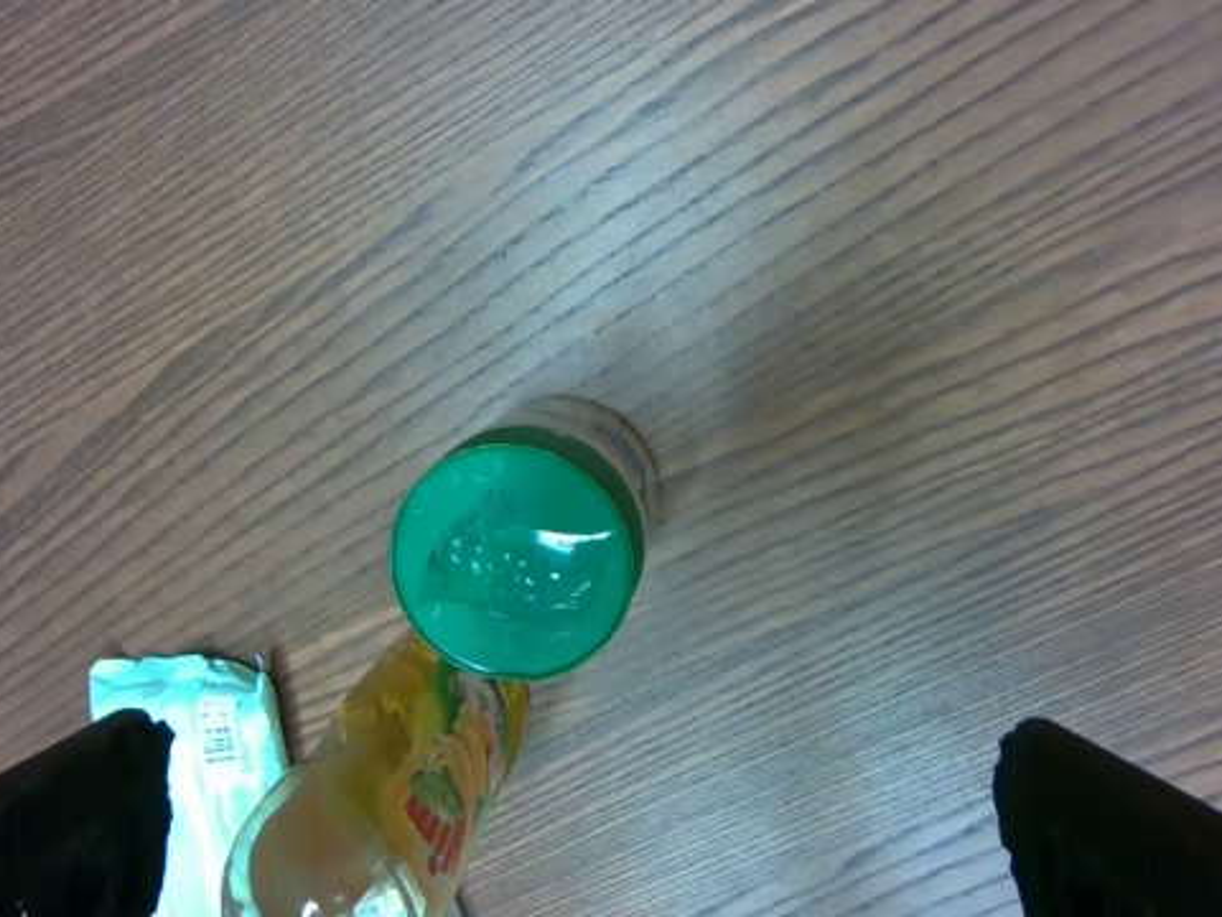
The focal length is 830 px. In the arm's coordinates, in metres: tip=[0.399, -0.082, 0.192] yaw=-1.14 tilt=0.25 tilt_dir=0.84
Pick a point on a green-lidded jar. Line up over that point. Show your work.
Green-lidded jar: pixel (523, 520)
Where the gripper would land: (663, 441)
Gap right in the image ≈ -0.032 m
Gap up in the image ≈ -0.006 m
Image right, in the arm's axes = (cos(yaw), sin(yaw)) = (cos(-1.14), sin(-1.14)) = (0.418, -0.909)
Image up, in the arm's axes = (-sin(yaw), cos(yaw)) = (0.909, 0.418)
Move = gap right × image right + gap up × image up = -0.032 × (0.418, -0.909) + (-0.006) × (0.909, 0.418) = (-0.019, 0.027) m
Target = tip + move = (0.399, -0.082) + (-0.019, 0.027) = (0.380, -0.055) m
Length of the move = √((-0.019)² + 0.027²) = 0.033 m
Lined up already (within 0.02 m)? 0.033 ≥ 0.02, so no
